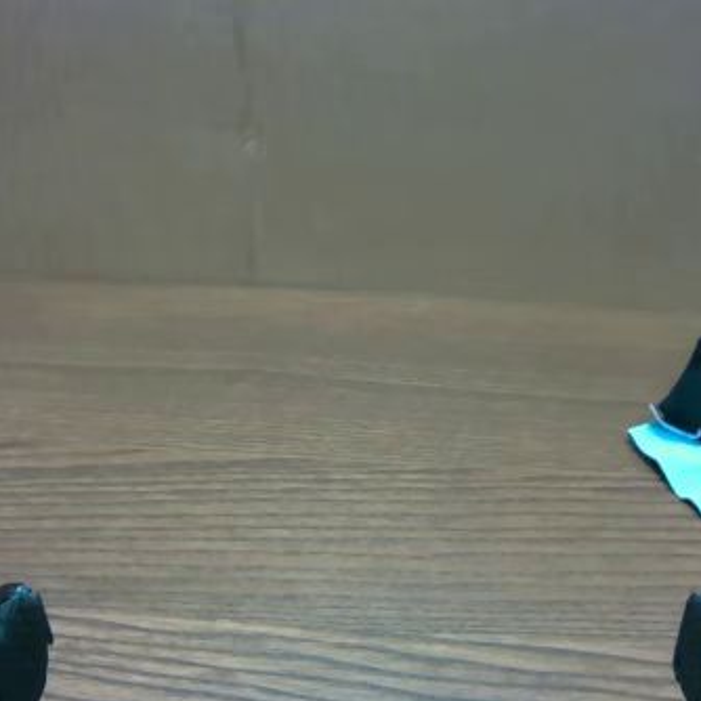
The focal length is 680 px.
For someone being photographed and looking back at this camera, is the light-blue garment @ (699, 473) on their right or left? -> left
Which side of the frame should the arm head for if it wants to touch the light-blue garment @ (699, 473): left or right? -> right
